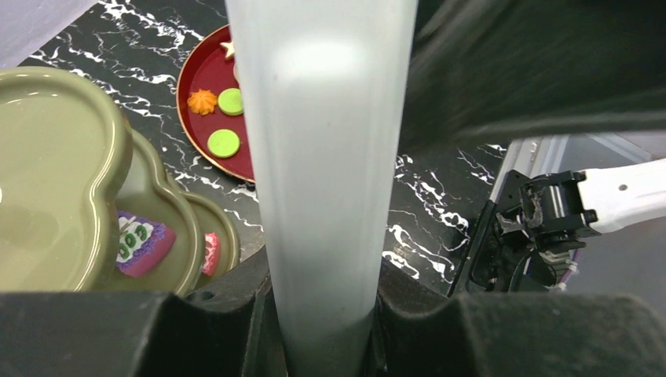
distance from camera to the white utensil at 330,157?
Close to 51 mm.
Measure how far point 45,123 and the white utensil at 330,157 are from each other.
I'd say 253 mm.
Is it the case that point 215,261 is closer to the camera than point 45,123?
No.
Has point 177,16 got more than 400 mm of space between it and the camera?
Yes.
